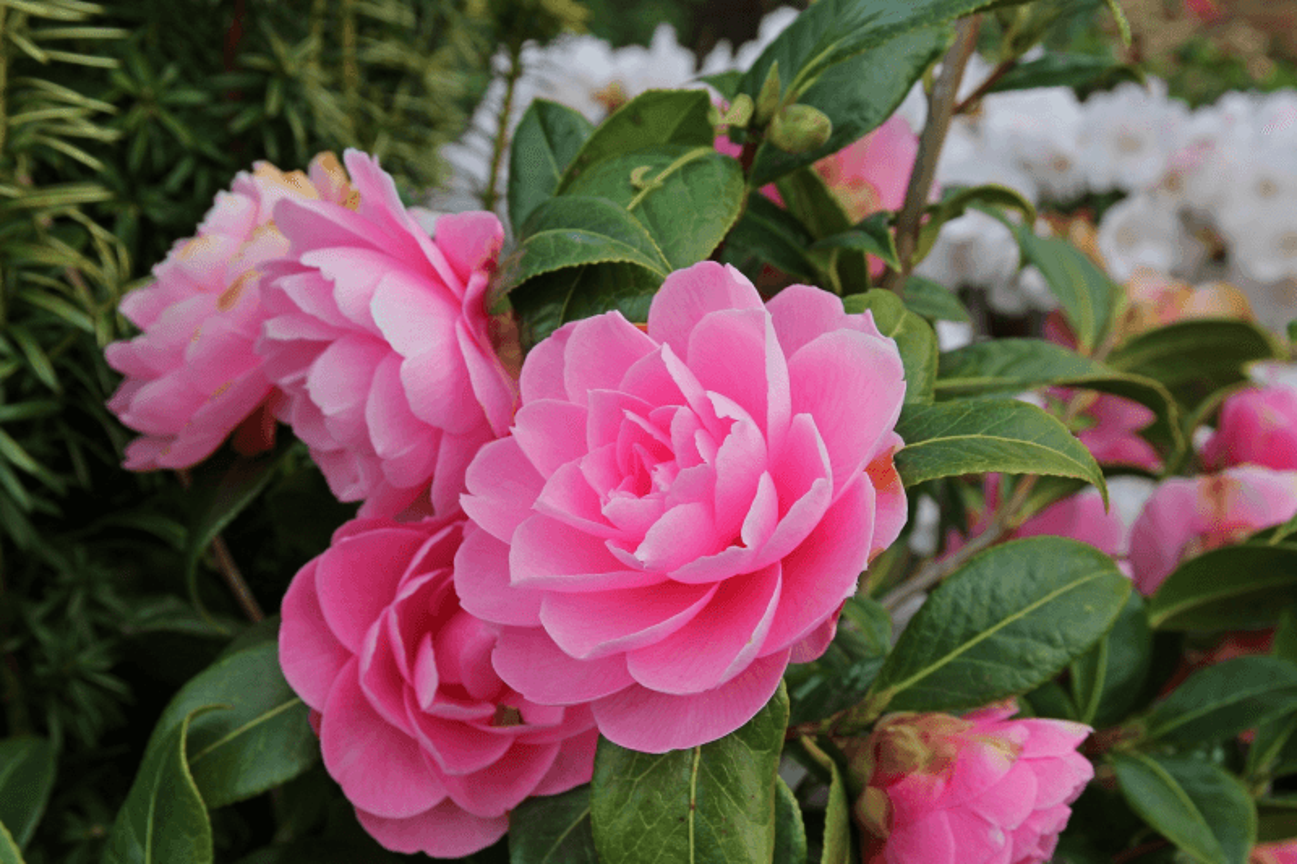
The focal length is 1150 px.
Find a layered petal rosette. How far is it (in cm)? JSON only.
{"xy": [684, 504], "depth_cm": 20.9}
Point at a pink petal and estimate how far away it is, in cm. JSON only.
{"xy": [688, 712], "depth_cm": 21.1}
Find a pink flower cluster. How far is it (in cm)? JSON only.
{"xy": [517, 488], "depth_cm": 23.1}
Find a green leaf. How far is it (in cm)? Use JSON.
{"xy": [1002, 624], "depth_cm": 27.3}
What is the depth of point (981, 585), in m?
0.279
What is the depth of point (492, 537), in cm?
23.4
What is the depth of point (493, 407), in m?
0.247
